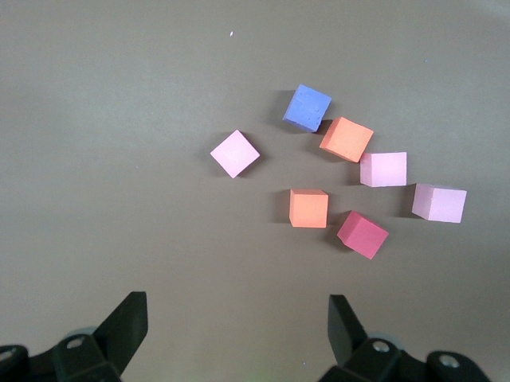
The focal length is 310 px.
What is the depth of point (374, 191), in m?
0.611
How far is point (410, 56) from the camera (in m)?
0.569
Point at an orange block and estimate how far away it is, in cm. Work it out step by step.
Location: (346, 139)
Edge pixels: (328, 130), (365, 148)
Size in pixels = sqrt((365 - 328)^2 + (148 - 130)^2) = 41 px
Real size ≈ 7.2 cm
Distance from the camera = focal length * real size / size in pixels = 310 * 7.2 / 41 = 54.4 cm
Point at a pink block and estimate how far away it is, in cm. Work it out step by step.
Location: (360, 234)
Edge pixels: (344, 223), (379, 246)
Size in pixels = sqrt((379 - 344)^2 + (246 - 223)^2) = 42 px
Real size ≈ 7.6 cm
Distance from the camera = focal length * real size / size in pixels = 310 * 7.6 / 42 = 56.1 cm
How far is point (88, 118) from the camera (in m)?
0.583
